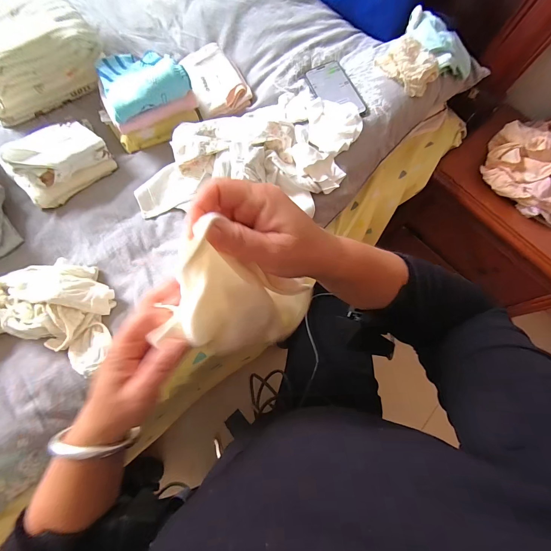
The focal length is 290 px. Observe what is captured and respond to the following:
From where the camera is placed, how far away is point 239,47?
662mm

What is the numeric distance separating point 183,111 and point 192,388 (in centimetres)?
59.4

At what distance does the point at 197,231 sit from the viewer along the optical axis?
6.69 inches

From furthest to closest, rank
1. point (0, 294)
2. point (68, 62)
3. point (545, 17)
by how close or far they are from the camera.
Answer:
point (545, 17), point (68, 62), point (0, 294)

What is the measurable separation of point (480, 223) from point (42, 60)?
100.5cm

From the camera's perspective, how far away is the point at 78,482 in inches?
9.01

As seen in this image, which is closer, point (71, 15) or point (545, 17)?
point (71, 15)

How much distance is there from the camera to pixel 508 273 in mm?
745

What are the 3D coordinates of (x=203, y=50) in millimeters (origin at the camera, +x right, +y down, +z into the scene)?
(-162, -506, 644)

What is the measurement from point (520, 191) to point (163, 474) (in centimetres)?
115.2

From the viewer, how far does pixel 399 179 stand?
69.0 centimetres

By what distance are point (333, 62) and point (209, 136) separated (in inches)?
13.89

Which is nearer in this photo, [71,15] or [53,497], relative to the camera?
[53,497]

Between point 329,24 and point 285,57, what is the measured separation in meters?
0.171

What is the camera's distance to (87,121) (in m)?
0.574

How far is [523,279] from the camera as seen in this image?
0.724 m

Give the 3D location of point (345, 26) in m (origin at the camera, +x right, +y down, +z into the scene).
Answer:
(0.167, -0.594, 0.683)

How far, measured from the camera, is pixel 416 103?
59.9cm

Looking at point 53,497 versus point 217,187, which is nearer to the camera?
point 217,187

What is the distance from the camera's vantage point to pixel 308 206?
1.737 feet

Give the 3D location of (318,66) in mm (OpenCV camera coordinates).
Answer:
(95, -462, 633)

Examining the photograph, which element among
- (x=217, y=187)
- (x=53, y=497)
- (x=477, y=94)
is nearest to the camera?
(x=217, y=187)

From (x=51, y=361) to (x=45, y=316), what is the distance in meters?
0.065
